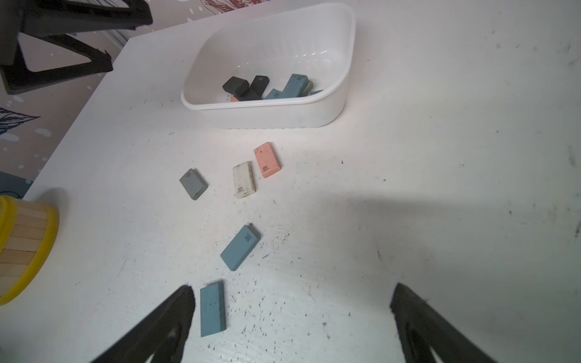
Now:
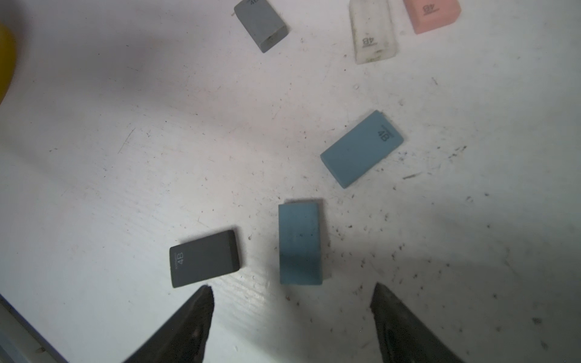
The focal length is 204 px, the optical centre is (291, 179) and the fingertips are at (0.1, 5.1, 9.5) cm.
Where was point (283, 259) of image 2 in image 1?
[202, 321]
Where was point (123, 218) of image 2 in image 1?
[118, 319]
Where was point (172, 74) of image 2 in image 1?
[149, 221]
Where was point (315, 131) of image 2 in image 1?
[221, 240]
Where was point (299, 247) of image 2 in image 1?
[210, 312]
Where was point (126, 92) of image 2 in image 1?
[123, 236]
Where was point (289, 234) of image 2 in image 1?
[204, 305]
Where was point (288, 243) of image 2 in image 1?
[204, 311]
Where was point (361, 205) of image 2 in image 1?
[243, 278]
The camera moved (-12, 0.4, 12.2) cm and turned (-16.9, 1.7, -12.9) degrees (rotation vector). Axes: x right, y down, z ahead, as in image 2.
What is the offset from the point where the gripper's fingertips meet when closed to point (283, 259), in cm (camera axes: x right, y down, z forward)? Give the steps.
Match in image 1: (202, 321)
Lens distortion: small
Corrected for the turn = (202, 321) rotated by (16.9, -1.7, 12.9) degrees = (187, 227)
Shift in x = 187 - 283 = -96 px
Pixels from centre = 187 - 291 = -104 px
Depth = (focal length × move right - pixels from centre × move ahead) / shift = (204 × (-12) - (-104) × 12.2) / (-96) = (-2448 - (-1268.8)) / (-96) = -1179.2 / (-96) = 12.3 cm
Right of the camera ≈ -0.5 cm
Down from the camera ≈ 4.5 cm
Offset = (right, down, depth) - fingertips = (-0.5, 4.5, 12.3) - (0.1, 5.1, 9.5) = (-0.6, -0.6, 2.8) cm
Between the fingers? no
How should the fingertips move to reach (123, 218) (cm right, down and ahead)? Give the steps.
Match in image 1: (118, 319)
Lens distortion: small, but non-square pixels can throw off triangulation
Estimated depth ≈ 16.1 cm
Right of the camera ≈ -13.4 cm
Down from the camera ≈ 2.9 cm
Offset = (right, down, depth) - fingertips = (-13.4, 2.9, 16.1) - (0.1, 5.1, 9.5) = (-13.5, -2.2, 6.6) cm
Between the fingers? no
